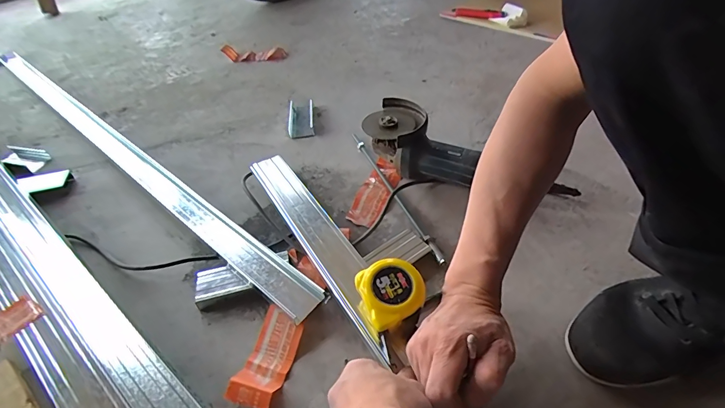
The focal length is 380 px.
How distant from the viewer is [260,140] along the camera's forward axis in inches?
29.75

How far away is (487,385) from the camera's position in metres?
0.30

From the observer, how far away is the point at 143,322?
471 millimetres

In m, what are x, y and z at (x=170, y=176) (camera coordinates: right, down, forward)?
(-0.321, -0.047, 0.641)

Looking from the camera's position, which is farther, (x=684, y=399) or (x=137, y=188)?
(x=137, y=188)

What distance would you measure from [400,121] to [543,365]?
0.39 meters

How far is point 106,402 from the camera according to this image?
387 mm

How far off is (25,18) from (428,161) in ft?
4.84

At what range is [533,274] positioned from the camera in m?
0.49

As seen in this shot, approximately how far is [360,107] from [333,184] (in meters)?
0.26

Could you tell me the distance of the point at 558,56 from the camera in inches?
15.37

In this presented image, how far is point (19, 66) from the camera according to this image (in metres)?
1.03

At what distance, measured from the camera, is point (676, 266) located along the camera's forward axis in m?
0.31

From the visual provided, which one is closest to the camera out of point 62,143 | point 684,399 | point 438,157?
point 684,399

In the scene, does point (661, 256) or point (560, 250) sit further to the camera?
point (560, 250)

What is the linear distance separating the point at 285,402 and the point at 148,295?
0.24 meters

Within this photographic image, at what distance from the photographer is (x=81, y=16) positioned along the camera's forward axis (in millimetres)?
1274

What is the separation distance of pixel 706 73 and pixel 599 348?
0.30m

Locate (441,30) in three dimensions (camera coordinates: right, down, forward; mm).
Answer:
(225, -494, 1095)

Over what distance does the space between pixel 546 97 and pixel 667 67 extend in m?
0.22

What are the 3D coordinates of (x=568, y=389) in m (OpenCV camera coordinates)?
(0.207, 0.186, 0.385)

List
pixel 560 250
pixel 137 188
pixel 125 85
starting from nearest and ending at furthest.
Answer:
1. pixel 560 250
2. pixel 137 188
3. pixel 125 85

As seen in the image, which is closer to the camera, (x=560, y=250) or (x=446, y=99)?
(x=560, y=250)
